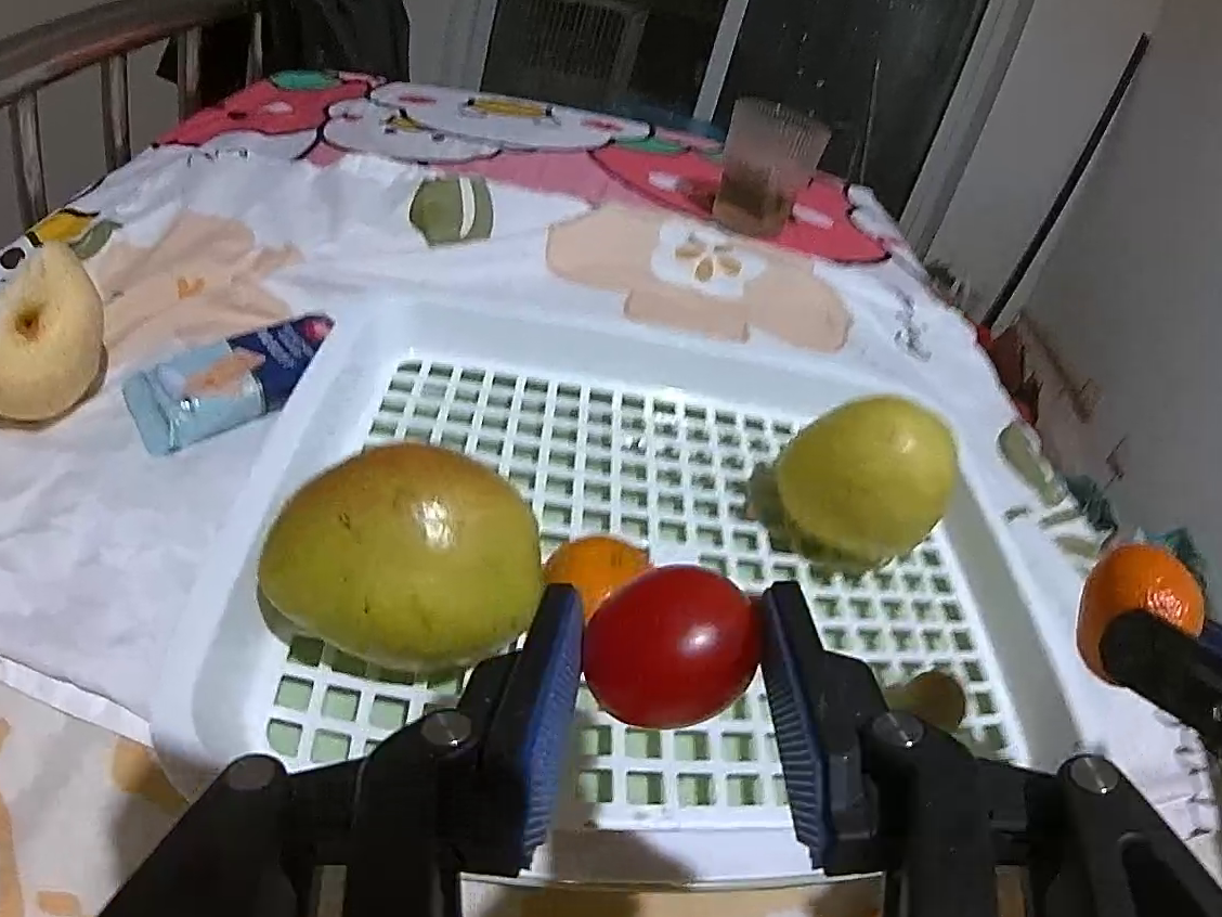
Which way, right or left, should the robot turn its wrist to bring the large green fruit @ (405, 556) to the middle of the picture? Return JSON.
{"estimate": "left"}

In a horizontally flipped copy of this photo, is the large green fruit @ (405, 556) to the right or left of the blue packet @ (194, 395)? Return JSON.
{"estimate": "left"}

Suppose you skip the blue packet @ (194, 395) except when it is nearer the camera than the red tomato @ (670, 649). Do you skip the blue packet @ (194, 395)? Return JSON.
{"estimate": "yes"}

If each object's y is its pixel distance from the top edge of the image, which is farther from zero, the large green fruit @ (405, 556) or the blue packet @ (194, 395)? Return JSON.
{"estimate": "the large green fruit"}

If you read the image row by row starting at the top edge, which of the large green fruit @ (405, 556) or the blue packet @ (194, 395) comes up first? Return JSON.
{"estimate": "the blue packet"}

